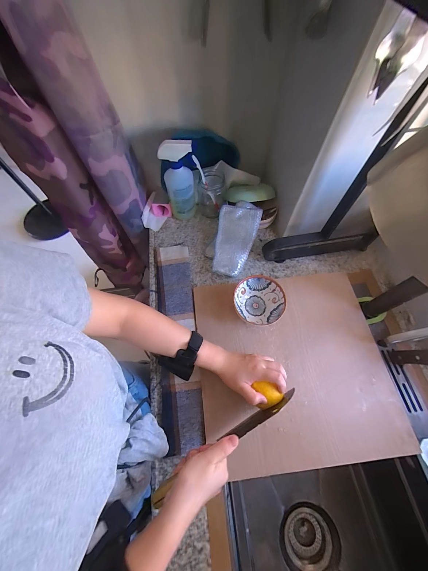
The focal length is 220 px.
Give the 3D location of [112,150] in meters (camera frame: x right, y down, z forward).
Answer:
(-0.221, -0.294, 0.470)

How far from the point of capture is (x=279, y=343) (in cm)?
47.6

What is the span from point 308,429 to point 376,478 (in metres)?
0.36

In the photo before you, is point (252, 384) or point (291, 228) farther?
point (291, 228)

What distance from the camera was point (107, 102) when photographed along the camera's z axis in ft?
1.43

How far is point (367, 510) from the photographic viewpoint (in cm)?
53.1

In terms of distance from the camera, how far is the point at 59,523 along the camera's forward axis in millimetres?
166

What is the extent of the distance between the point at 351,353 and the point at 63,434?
0.51 m

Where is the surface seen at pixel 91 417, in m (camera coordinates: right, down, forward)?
(-0.118, 0.127, 0.209)

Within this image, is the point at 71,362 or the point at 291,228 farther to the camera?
the point at 291,228

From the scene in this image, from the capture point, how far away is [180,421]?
417mm

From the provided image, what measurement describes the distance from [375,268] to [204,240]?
460mm

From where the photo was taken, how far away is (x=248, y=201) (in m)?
0.56

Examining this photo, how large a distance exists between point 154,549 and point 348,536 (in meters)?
0.57

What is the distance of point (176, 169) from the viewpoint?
0.51 meters

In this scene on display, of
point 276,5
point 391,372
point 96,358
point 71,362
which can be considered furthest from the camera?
point 391,372

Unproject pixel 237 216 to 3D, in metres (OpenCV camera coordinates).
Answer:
(0.061, -0.178, 0.555)

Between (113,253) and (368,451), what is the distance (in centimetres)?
76.9

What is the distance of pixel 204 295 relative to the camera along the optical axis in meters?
0.53

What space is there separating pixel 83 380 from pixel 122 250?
1.939 feet

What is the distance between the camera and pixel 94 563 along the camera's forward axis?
0.24 meters

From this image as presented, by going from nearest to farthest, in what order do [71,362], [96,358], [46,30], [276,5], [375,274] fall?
[71,362] < [96,358] < [46,30] < [276,5] < [375,274]

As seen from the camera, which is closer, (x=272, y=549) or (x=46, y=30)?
(x=46, y=30)
